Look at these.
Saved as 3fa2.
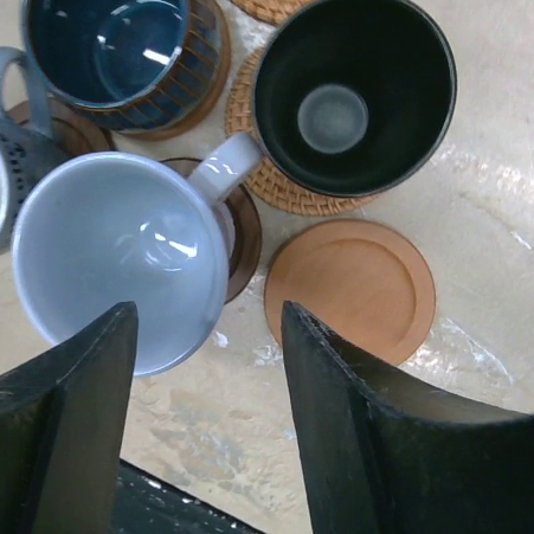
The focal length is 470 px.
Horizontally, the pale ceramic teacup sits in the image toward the left.
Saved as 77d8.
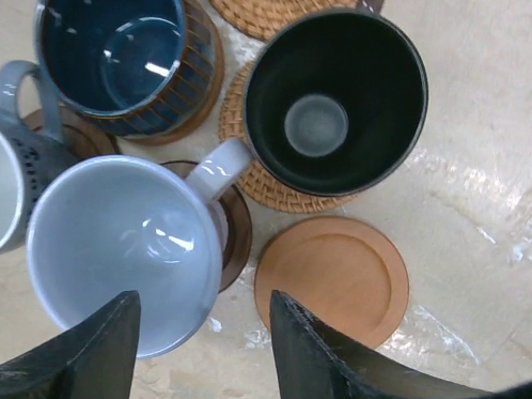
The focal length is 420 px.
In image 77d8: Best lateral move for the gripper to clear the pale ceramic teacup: right.
